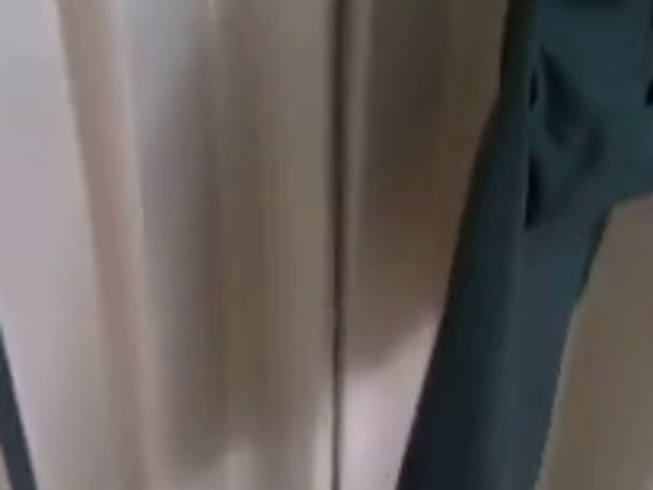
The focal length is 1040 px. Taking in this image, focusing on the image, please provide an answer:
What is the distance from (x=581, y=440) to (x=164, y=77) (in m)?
0.75

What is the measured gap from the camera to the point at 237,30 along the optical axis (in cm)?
96.8

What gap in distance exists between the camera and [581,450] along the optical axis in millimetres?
1386

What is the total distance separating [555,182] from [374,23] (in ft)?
1.37

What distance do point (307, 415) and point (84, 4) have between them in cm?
51.9

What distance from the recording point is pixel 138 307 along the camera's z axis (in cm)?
111.1

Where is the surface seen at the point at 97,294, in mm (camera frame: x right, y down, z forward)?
(-250, 53, 1120)

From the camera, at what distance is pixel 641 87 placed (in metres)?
0.58

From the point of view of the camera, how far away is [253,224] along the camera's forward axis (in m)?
1.08

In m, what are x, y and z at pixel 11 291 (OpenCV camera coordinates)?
(-0.340, 0.049, 1.102)

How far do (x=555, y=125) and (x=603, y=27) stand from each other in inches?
2.14

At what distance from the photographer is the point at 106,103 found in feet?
3.21

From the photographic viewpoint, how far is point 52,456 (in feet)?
4.14

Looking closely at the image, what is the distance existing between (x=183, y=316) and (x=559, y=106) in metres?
0.67

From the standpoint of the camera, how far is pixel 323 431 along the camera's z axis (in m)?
1.19

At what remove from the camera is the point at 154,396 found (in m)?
1.18

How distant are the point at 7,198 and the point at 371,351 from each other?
419mm

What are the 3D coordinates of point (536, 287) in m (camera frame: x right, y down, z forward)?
(0.110, 0.024, 0.567)
